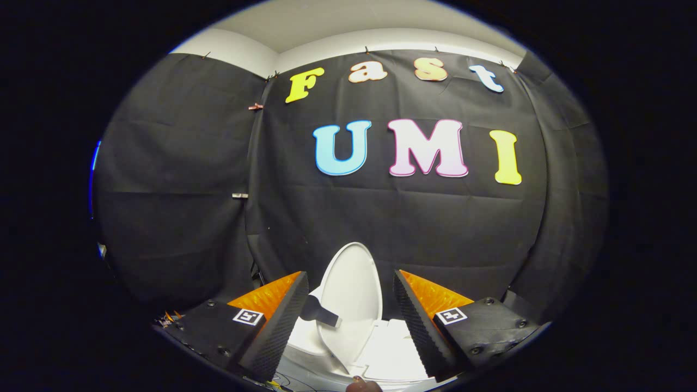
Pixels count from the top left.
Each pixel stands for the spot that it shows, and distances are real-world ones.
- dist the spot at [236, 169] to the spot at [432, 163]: 47.2 inches
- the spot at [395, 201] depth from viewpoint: 30.1 inches
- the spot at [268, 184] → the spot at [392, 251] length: 34.1 inches
